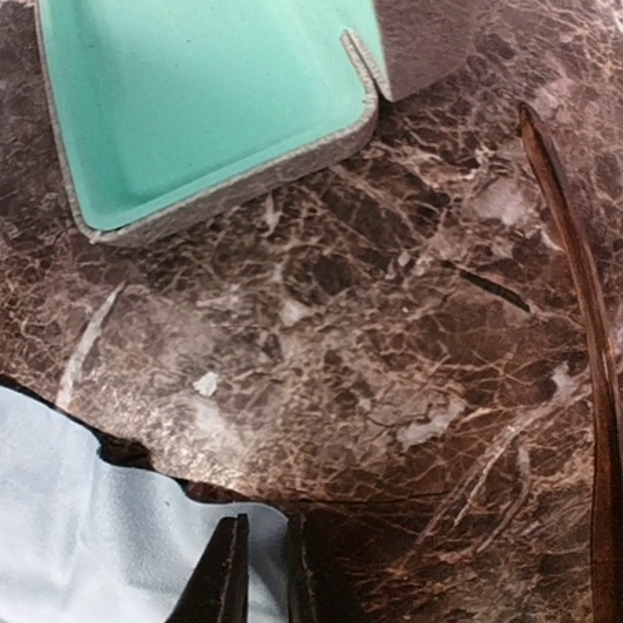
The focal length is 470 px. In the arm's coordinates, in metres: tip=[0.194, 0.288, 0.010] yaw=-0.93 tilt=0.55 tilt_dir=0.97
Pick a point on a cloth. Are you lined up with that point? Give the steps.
Cloth: pixel (28, 532)
Going straight down, the gripper lands at: (270, 529)
Gap right in the image ≈ -0.070 m
Gap up in the image ≈ -0.014 m
Image right, in the arm's axes = (cos(yaw), sin(yaw)) = (cos(-0.93), sin(-0.93)) = (0.598, -0.802)
Image up, in the arm's axes = (-sin(yaw), cos(yaw)) = (0.802, 0.598)
Move = gap right * image right + gap up * image up = -0.070 * (0.598, -0.802) + (-0.014) * (0.802, 0.598) = (-0.053, 0.048) m
New position = tip + move = (0.194, 0.288) + (-0.053, 0.048) = (0.141, 0.336) m
Length of the move = sqrt((-0.053)^2 + 0.048^2) = 0.072 m
Lined up (within 0.02 m)? 0.072 >= 0.02, so no
